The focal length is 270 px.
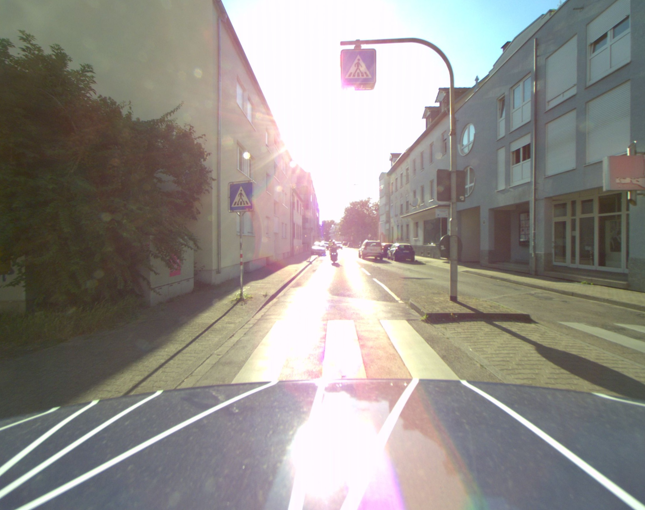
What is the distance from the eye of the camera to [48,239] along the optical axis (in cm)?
454

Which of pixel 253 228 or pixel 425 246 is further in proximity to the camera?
pixel 425 246

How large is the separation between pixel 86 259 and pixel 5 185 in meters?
1.54

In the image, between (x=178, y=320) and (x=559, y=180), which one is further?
(x=559, y=180)

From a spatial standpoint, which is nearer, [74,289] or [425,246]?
[74,289]

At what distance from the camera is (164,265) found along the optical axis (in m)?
6.20

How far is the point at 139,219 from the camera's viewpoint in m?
5.74

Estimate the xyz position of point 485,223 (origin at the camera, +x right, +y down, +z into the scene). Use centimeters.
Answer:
(952, -182, 1582)

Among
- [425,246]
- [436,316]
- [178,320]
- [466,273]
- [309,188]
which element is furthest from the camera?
[309,188]

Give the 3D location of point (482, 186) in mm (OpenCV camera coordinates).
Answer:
(9578, -4128, 16127)

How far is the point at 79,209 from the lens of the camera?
16.1 ft

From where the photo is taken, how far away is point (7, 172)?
448cm

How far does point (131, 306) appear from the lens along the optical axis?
19.6ft

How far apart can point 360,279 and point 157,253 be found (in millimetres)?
14005

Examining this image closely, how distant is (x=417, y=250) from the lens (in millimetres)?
27503

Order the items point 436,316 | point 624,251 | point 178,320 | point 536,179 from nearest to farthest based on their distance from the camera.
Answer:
1. point 178,320
2. point 436,316
3. point 624,251
4. point 536,179

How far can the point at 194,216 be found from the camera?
9.04m

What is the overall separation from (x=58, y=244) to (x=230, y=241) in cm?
646

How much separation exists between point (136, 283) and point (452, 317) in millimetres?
7124

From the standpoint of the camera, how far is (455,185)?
19573 millimetres

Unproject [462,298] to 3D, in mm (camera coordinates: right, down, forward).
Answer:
(6320, 1938, 12411)

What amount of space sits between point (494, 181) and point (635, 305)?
29.0 feet

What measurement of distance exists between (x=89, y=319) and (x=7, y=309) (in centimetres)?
178
